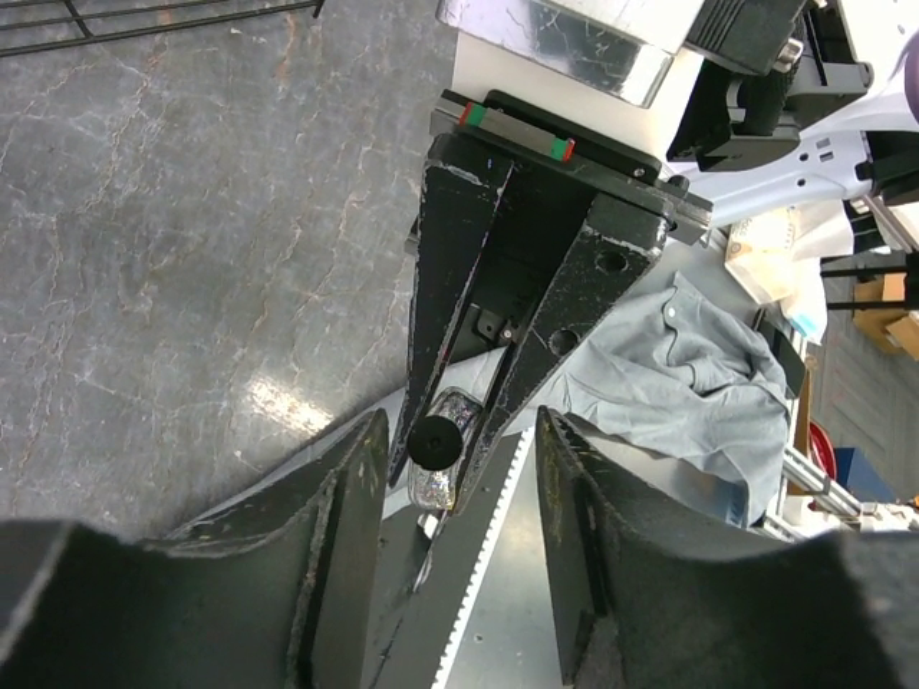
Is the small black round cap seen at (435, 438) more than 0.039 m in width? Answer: no
